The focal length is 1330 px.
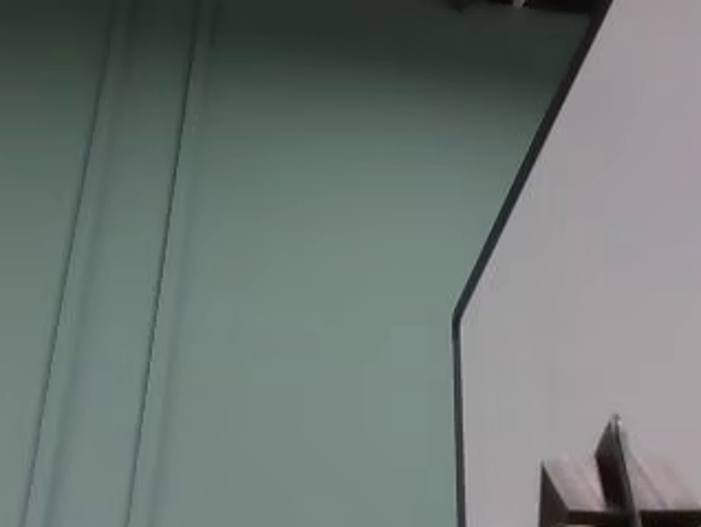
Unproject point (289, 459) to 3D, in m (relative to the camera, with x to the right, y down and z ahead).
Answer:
(-0.080, 0.258, 1.748)

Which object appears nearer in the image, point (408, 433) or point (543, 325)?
point (543, 325)

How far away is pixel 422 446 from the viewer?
1793 mm

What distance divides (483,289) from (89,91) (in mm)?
1203

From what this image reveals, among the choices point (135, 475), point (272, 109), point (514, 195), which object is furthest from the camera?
point (272, 109)

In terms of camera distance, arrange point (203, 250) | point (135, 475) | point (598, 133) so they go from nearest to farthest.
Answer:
1. point (598, 133)
2. point (135, 475)
3. point (203, 250)

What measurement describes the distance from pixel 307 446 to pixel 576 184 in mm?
1018

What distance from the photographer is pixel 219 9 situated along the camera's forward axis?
2.187m

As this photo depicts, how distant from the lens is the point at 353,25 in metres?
2.219

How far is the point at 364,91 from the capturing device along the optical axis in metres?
2.141

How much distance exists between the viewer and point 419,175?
6.759ft

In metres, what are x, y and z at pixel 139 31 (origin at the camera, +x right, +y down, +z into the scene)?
(-0.338, -0.372, 2.133)

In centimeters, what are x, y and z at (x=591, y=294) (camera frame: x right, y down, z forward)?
(13.3, 1.7, 74.7)

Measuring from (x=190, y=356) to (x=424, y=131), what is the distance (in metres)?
0.562

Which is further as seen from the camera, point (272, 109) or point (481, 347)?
point (272, 109)

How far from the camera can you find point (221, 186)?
1984 mm

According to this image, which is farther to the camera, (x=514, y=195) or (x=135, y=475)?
(x=135, y=475)

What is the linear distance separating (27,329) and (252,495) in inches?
15.10

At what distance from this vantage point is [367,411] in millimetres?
1810

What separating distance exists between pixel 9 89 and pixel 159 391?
1.865 ft

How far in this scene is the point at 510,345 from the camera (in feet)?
2.927

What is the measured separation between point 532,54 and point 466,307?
128.9 centimetres

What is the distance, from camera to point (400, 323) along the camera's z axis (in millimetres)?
1899
